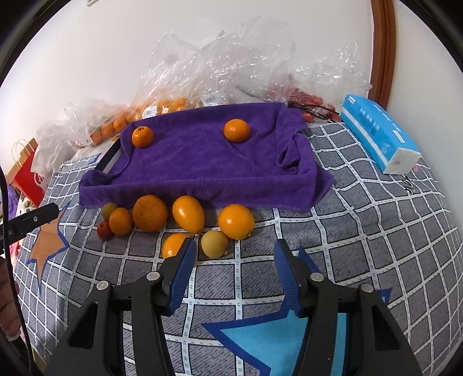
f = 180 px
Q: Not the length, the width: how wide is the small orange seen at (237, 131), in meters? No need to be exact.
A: My estimate is 0.04 m.
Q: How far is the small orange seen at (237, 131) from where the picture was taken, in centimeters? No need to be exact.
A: 25 cm from the camera.
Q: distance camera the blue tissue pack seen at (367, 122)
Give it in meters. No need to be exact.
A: Estimated at 0.21 m.
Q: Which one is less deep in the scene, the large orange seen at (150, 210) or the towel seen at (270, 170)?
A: The large orange is closest.
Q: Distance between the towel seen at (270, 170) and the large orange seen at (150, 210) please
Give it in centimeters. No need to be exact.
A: My estimate is 15 cm.
